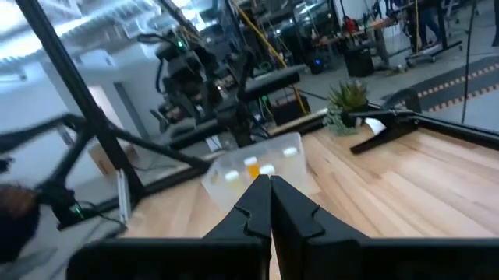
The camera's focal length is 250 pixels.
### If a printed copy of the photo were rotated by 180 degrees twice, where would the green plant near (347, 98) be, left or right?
right

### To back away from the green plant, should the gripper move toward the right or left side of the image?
left

